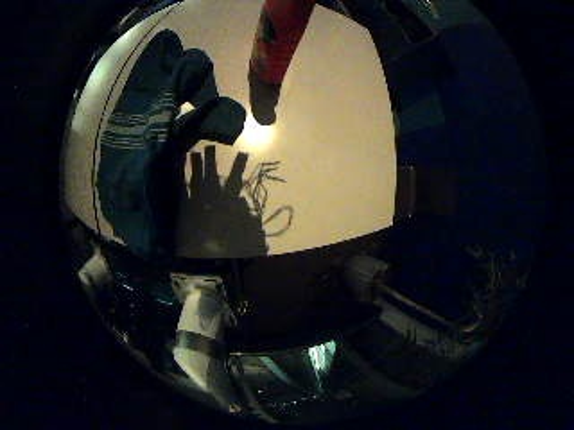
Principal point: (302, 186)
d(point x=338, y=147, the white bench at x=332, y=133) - 3 centimeters
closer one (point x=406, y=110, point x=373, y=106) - point x=373, y=106
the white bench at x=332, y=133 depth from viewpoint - 27 centimeters
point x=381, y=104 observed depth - 35 centimeters
